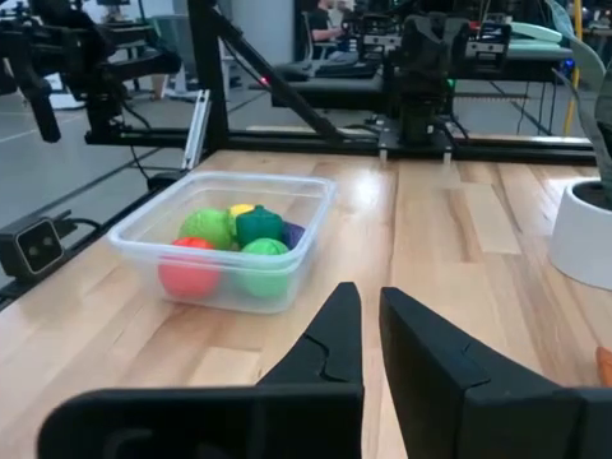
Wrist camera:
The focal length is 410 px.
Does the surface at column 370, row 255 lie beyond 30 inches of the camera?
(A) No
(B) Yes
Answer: A
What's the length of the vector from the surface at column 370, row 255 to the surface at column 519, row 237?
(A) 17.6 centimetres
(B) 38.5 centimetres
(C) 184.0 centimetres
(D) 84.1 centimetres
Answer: A
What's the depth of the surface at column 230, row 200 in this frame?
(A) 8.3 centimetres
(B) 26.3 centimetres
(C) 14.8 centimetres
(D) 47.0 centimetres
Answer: D
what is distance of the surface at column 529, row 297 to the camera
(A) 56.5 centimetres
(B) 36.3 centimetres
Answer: B
